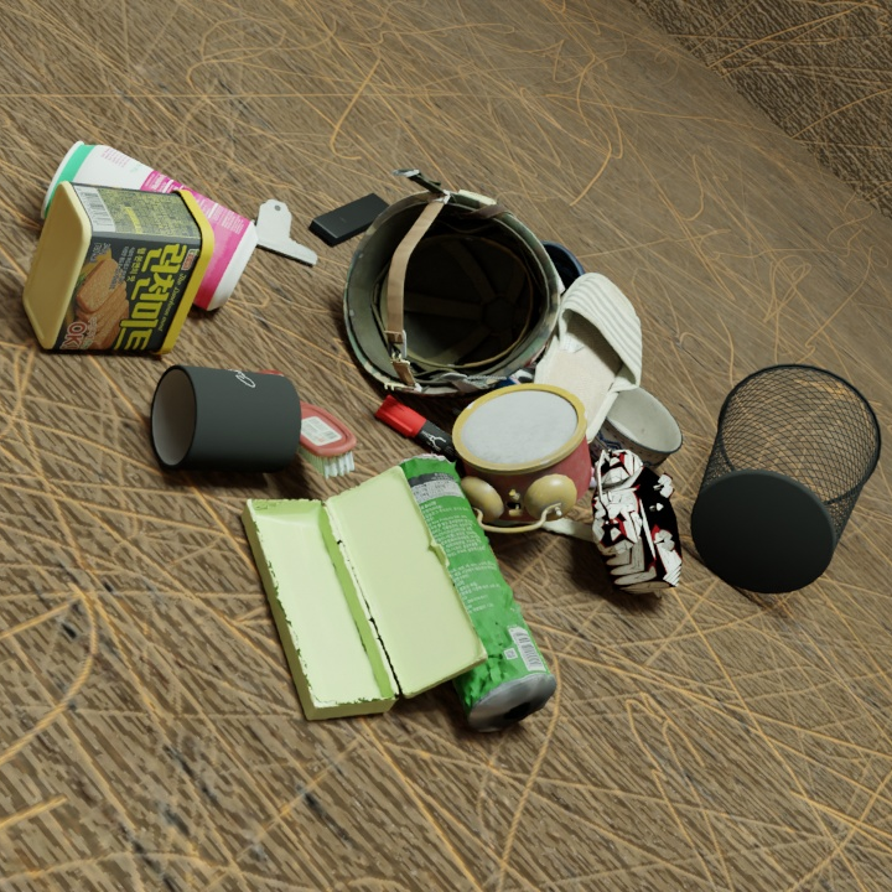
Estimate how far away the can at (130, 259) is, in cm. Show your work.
Opposite edges: (29, 270), (206, 268)
Physical size across the view ≈ 13.8 cm
Apparent size = √((206 − 29)² + (270 − 268)²) = 177 px
Focal length ≈ 1140 px
Depth = focal length × physical size / apparent size = 1140 × 13.8 / 177 = 88.9 cm
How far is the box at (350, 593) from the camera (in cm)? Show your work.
Opposite edges: (304, 498), (372, 714)
Physical size across the view ≈ 16.6 cm
Apparent size = √((372 − 304)² + (714 − 498)²) = 226 px
Depth = focal length × physical size / apparent size = 1140 × 16.6 / 226 = 83.7 cm
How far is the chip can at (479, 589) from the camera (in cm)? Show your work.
Opposite edges: (421, 455), (518, 721)
Physical size across the view ≈ 22.0 cm
Apparent size = √((518 − 421)² + (721 − 455)²) = 283 px
Depth = focal length × physical size / apparent size = 1140 × 22.0 / 283 = 88.6 cm
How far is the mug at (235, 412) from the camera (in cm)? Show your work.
Opposite edges: (150, 418), (300, 418)
Physical size across the view ≈ 11.6 cm
Apparent size = 300 − 150 = 150 px
Depth = focal length × physical size / apparent size = 1140 × 11.6 / 150 = 88.2 cm
